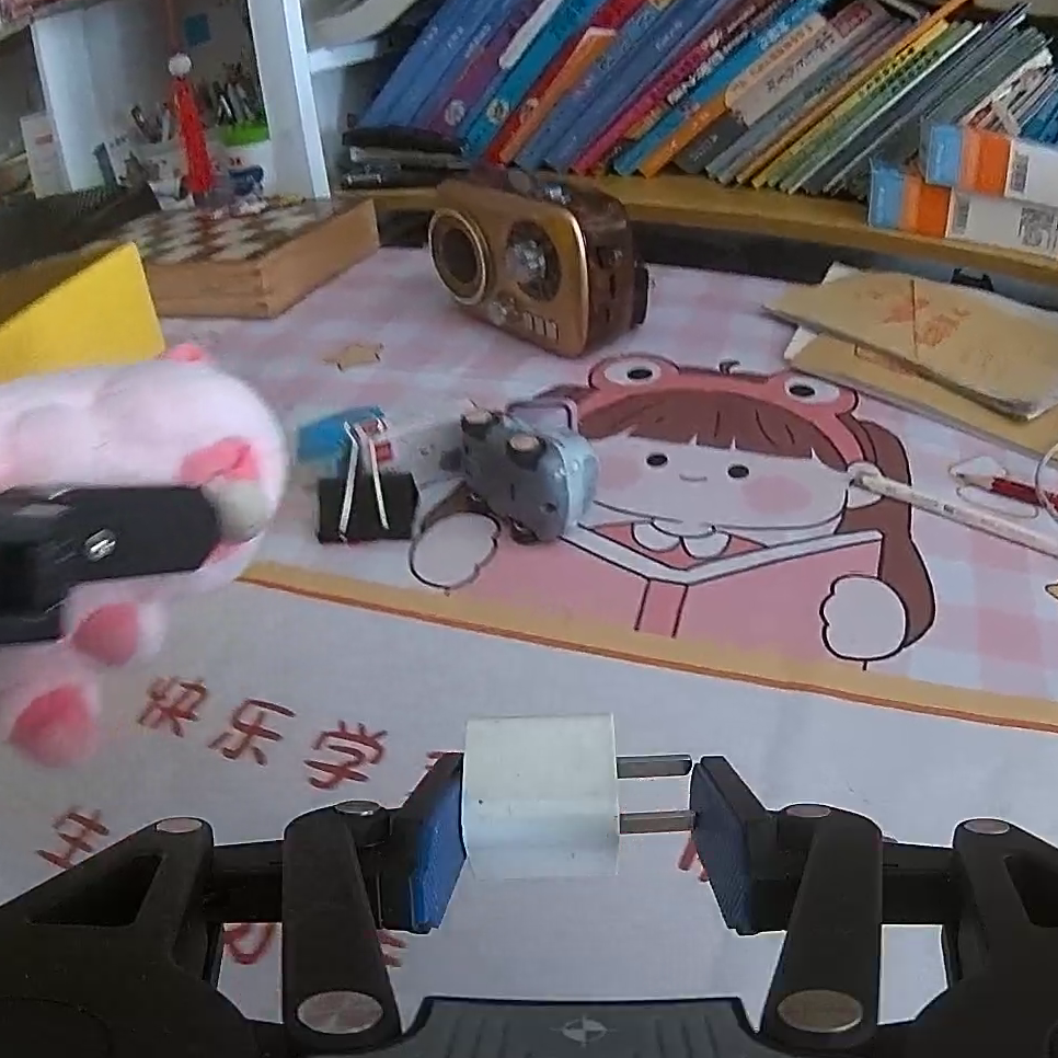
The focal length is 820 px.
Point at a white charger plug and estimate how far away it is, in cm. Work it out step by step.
Location: (540, 793)
Edge pixels: (574, 717), (579, 877)
Apparent span = sqrt((579 - 574)^2 + (877 - 717)^2) = 160 px
Real span ≈ 2.7 cm
Distance = focal length * real span / apparent span = 820 * 2.7 / 160 = 13.8 cm
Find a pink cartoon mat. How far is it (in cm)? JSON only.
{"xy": [719, 642], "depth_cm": 28.3}
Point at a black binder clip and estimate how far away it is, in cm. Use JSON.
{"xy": [363, 499], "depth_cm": 32.9}
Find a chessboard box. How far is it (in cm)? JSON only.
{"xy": [259, 256], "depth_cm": 49.9}
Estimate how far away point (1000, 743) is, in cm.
24.1
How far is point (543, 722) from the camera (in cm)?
13.8
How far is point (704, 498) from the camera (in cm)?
34.3
